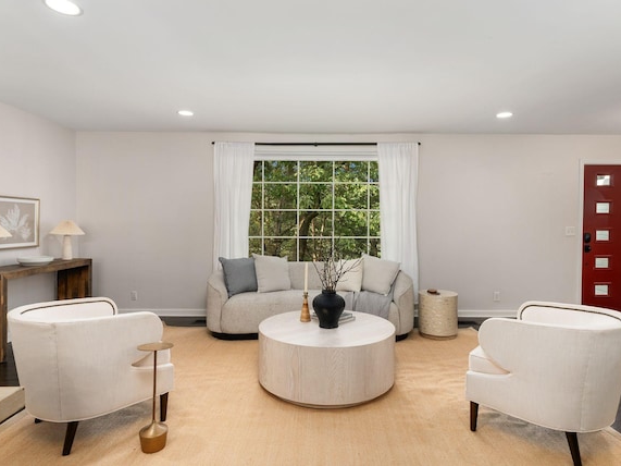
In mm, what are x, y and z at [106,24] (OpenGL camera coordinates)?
(-1198, 1222, -2271)

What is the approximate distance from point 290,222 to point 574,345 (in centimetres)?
376

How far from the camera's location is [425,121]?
4.32 metres

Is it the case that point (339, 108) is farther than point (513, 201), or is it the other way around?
point (513, 201)

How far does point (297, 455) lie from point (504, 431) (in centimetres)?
123

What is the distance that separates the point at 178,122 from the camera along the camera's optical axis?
4491 mm

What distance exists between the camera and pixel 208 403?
263 centimetres

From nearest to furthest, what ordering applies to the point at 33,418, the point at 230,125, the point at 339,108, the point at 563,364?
the point at 563,364
the point at 33,418
the point at 339,108
the point at 230,125

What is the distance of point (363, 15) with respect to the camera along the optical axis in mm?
2121

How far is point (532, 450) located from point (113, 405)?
2295 mm

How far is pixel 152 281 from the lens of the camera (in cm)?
502

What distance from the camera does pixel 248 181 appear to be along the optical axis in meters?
4.91

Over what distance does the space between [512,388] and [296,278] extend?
2.87 metres

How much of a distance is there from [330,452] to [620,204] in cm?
504

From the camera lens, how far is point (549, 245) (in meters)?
4.89

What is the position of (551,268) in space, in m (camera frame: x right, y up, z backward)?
(3.13, -0.46, -4.89)

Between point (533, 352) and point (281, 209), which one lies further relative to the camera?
point (281, 209)

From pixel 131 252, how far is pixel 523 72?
472cm

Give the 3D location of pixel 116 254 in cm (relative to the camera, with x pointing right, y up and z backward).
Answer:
(-250, -27, -501)

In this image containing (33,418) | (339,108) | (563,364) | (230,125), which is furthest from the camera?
(230,125)

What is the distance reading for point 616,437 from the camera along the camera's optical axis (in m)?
2.18

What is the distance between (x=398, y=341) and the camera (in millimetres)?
3989
